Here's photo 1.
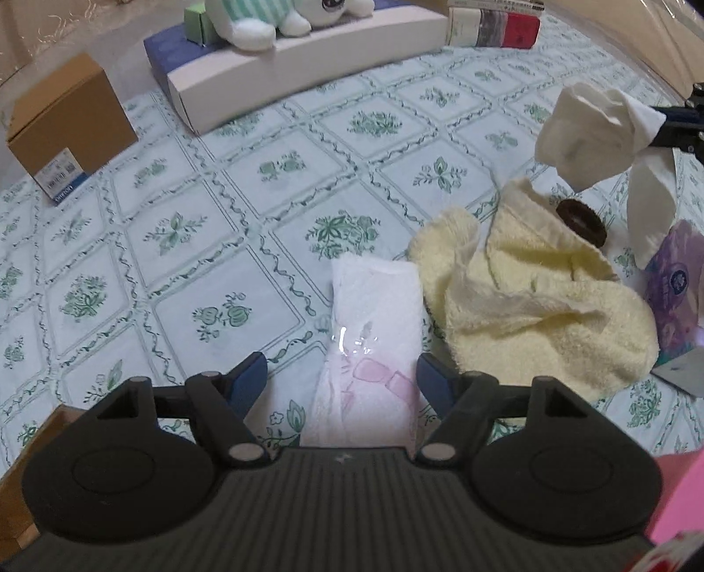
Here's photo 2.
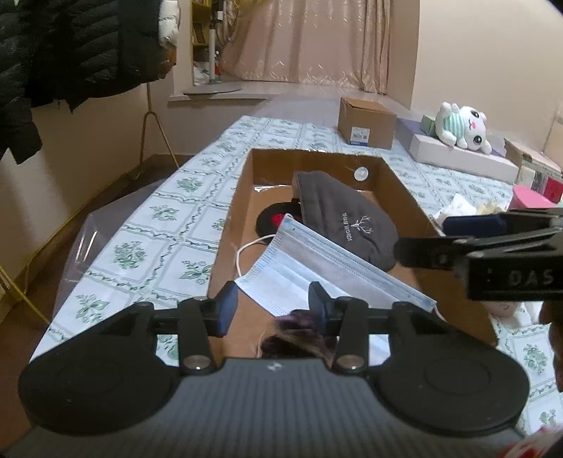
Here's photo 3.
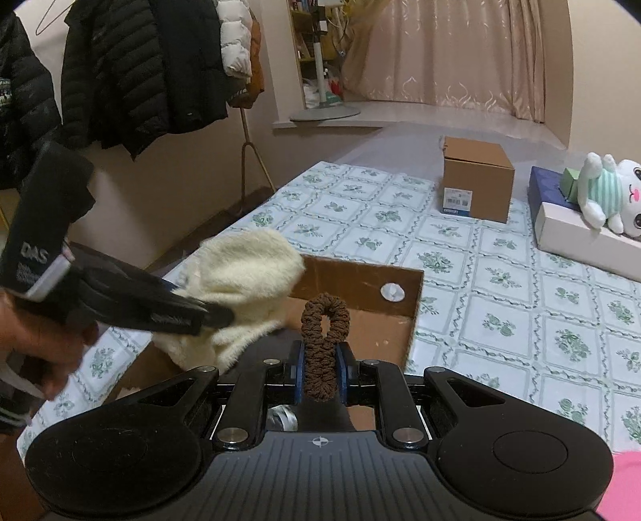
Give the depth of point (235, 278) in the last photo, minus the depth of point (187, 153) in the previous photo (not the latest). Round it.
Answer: -59 inches
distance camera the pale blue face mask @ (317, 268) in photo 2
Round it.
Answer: 10 inches
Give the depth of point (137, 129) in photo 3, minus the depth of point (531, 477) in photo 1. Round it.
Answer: 24 inches
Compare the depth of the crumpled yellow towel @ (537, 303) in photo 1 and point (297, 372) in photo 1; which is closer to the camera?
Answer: the crumpled yellow towel @ (537, 303) in photo 1
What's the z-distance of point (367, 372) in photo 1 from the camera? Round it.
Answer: 6 inches
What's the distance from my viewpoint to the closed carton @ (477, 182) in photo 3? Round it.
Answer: 17 inches
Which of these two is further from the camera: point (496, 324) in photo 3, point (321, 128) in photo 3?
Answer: point (321, 128) in photo 3
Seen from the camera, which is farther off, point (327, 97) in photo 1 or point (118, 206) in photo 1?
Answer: point (327, 97) in photo 1
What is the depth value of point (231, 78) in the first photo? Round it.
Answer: 10 inches
